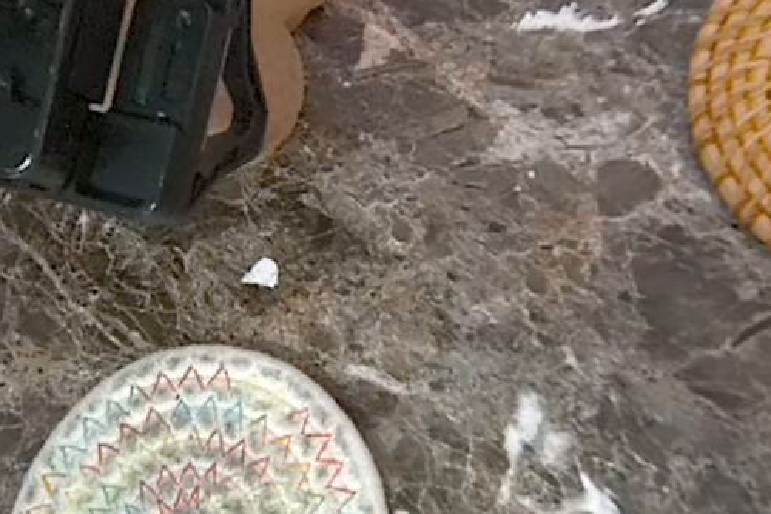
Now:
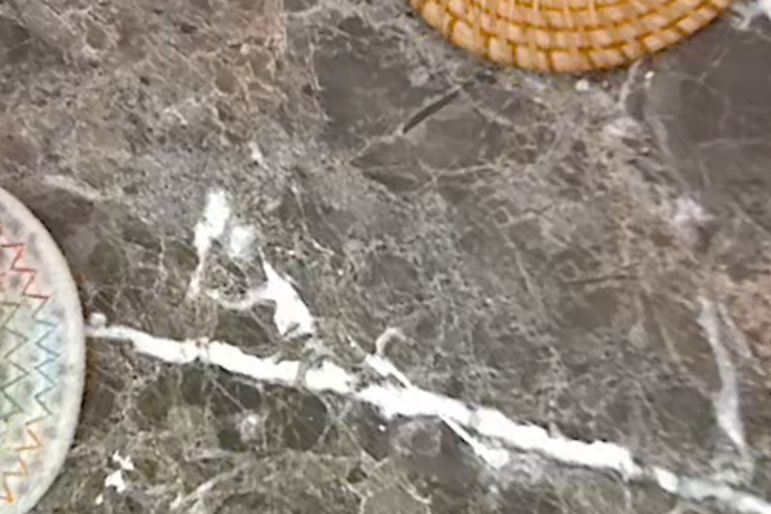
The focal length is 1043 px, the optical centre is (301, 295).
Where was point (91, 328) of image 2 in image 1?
out of view
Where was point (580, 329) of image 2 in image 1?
out of view
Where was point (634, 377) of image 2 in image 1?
out of view
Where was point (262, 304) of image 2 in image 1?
out of view
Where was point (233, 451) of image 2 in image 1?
out of view
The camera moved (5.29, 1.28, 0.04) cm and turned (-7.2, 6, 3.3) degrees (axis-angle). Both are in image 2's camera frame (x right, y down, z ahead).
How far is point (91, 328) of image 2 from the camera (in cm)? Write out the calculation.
Same point in image 1: out of view, so can't triangulate
Depth ≈ 27.2 cm
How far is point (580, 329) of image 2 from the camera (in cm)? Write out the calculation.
Same point in image 1: out of view, so can't triangulate
Depth ≈ 24.9 cm
